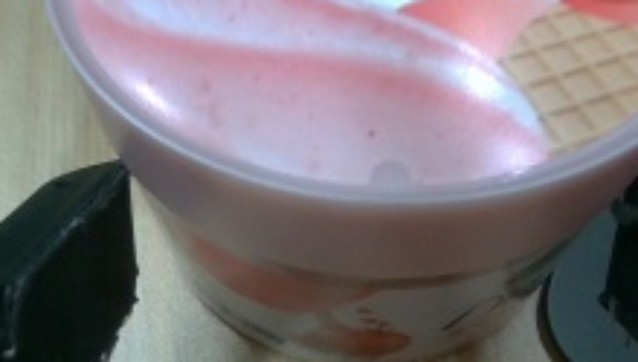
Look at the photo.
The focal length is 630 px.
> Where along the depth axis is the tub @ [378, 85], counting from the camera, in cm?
6.7 cm.
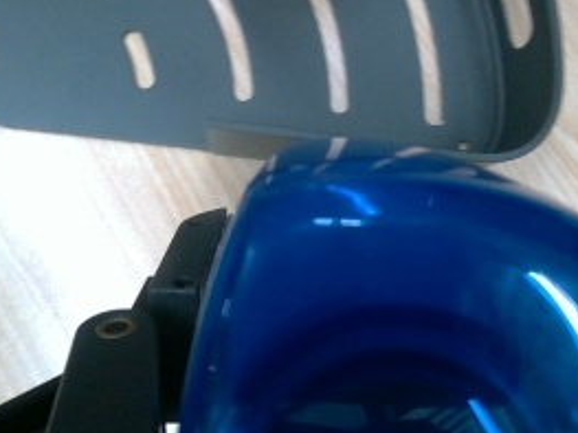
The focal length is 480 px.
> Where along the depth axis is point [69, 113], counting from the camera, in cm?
19.2 cm.
